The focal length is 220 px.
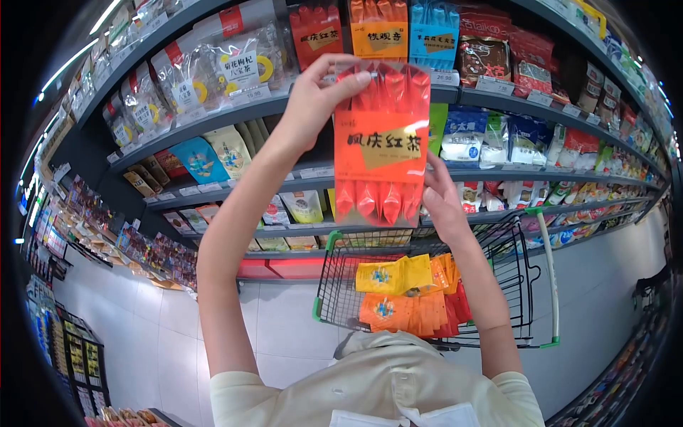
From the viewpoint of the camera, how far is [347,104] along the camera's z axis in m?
0.21

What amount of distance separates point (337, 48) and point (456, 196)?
384 millimetres

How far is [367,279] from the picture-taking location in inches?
37.50

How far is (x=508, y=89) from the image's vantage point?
347mm

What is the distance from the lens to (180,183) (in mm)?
685

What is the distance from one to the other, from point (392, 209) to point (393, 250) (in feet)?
2.40

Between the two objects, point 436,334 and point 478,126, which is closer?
point 478,126

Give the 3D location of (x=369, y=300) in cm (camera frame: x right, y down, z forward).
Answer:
(7.6, 35.8, 90.3)

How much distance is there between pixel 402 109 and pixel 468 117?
427 mm

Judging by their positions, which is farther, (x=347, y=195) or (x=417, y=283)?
(x=417, y=283)

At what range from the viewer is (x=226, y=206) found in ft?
0.73

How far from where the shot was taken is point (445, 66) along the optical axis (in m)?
0.34

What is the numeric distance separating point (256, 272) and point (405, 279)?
1125mm

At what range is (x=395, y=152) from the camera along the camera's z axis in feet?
0.74

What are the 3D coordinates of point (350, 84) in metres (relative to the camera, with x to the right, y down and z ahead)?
(-0.001, -0.131, 0.187)

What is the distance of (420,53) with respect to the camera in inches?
12.60

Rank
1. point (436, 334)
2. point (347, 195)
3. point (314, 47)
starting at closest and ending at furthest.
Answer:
point (347, 195)
point (314, 47)
point (436, 334)

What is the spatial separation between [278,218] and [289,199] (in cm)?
11.6

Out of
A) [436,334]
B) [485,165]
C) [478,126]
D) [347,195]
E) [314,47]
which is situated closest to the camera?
[347,195]

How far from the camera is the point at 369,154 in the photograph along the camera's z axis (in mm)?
230

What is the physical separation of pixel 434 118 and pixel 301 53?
35.7 cm

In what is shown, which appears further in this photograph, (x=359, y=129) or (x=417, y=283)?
(x=417, y=283)

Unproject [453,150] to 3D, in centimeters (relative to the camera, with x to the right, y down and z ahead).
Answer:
(28.9, -19.0, 55.1)
